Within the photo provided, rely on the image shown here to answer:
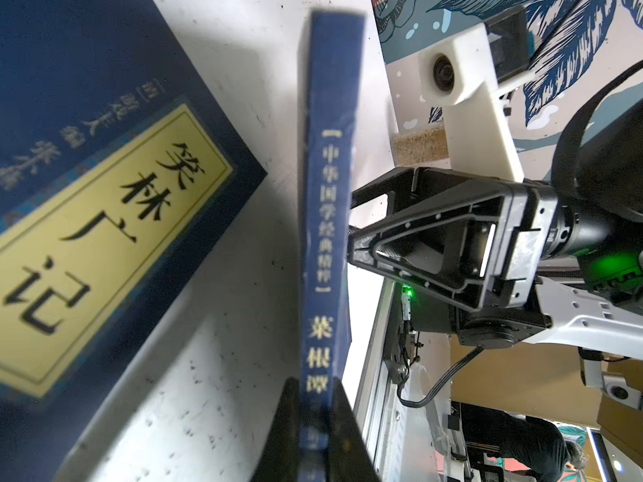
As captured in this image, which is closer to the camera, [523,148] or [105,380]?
[105,380]

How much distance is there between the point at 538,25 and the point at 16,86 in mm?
582

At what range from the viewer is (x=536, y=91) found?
44.7 cm

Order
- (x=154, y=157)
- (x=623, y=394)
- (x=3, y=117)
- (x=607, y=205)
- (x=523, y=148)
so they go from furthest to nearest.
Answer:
(x=623, y=394) > (x=523, y=148) > (x=607, y=205) > (x=154, y=157) > (x=3, y=117)

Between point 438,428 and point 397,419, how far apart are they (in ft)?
1.049

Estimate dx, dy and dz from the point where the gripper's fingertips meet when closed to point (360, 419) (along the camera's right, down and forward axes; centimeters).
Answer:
(4.0, 10.9, 16.5)

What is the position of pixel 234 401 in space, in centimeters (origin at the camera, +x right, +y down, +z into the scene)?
(-4.2, 7.1, 12.8)

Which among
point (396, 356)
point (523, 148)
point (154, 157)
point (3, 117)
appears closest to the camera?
point (3, 117)

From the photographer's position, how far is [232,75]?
5.43 inches

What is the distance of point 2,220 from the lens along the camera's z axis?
0.188ft

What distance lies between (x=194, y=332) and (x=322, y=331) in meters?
0.075

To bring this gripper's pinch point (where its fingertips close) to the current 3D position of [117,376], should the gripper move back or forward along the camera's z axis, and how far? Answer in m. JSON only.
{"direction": "back", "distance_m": 0.021}

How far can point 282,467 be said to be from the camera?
0.200 ft

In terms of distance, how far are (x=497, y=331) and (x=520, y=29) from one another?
0.274 meters

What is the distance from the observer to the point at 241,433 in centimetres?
13.1

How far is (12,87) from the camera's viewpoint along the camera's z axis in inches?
2.36

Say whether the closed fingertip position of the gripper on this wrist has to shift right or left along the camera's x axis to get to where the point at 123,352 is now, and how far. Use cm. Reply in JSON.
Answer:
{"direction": "left", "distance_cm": 5.4}

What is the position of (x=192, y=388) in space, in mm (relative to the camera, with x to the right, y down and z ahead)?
(-53, 56, 110)

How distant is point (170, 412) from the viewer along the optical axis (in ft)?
0.331

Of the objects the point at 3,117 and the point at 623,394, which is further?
the point at 623,394

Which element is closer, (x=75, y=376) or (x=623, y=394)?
(x=75, y=376)

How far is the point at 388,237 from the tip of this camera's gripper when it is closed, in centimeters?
7.8

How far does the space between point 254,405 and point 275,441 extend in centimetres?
8.3

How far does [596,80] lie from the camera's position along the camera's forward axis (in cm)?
41.7

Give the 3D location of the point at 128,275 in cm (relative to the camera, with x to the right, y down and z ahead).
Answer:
(-5.8, 1.0, 7.9)

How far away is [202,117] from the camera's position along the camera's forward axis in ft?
0.351
